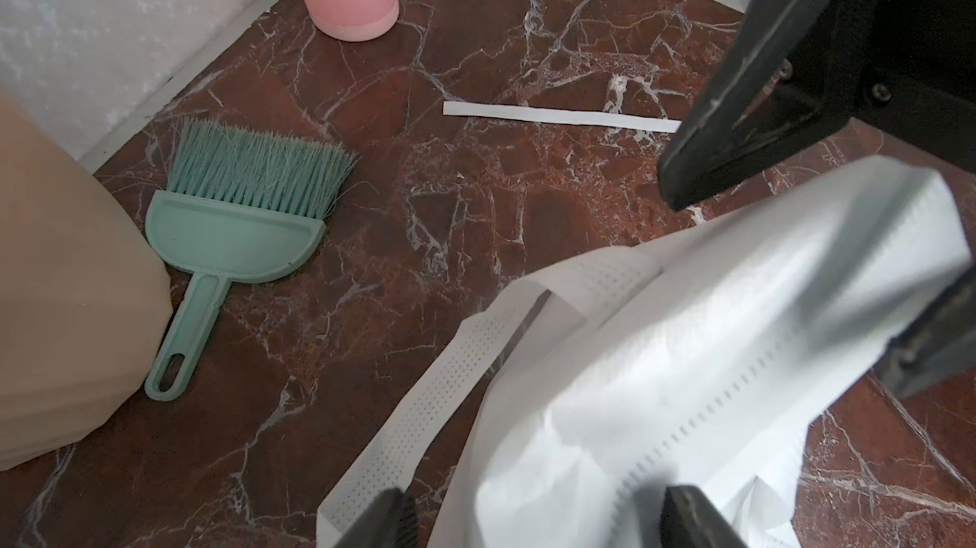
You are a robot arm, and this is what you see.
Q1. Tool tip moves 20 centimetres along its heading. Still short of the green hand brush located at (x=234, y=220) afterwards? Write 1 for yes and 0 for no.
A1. 1

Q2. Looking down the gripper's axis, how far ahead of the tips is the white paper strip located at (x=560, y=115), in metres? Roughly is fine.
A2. Around 0.37 metres.

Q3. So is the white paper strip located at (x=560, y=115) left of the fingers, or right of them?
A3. Right.

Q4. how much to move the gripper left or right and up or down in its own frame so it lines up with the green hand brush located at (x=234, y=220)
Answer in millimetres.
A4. 225 millimetres to the left, 38 millimetres down.

